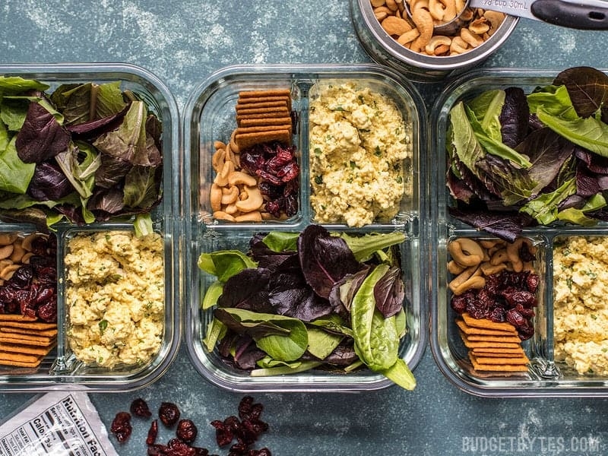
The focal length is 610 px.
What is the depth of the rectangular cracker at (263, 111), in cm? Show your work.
Opposite edges: (235, 111), (290, 111)
Real size ≈ 3.5 cm
Apparent size = 290 - 235 = 55 px
Distance from the camera = focal length · real size / apparent size = 610 · 3.5 / 55 = 38.8 cm
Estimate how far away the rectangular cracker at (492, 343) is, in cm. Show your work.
Opposite edges: (464, 343), (520, 344)
Real size ≈ 3.7 cm
Apparent size = √((520 - 464)² + (344 - 343)²) = 56 px
Distance from the camera = focal length · real size / apparent size = 610 · 3.7 / 56 = 40.3 cm
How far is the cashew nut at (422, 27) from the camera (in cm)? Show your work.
Opposite edges: (415, 0), (426, 45)
Real size ≈ 2.8 cm
Apparent size = √((426 - 415)² + (45 - 0)²) = 46 px
Distance from the camera = focal length · real size / apparent size = 610 · 2.8 / 46 = 37.1 cm
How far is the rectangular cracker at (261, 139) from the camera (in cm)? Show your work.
Opposite edges: (235, 140), (291, 139)
Real size ≈ 3.6 cm
Apparent size = √((291 - 235)² + (140 - 139)²) = 56 px
Distance from the camera = focal length · real size / apparent size = 610 · 3.6 / 56 = 39.2 cm
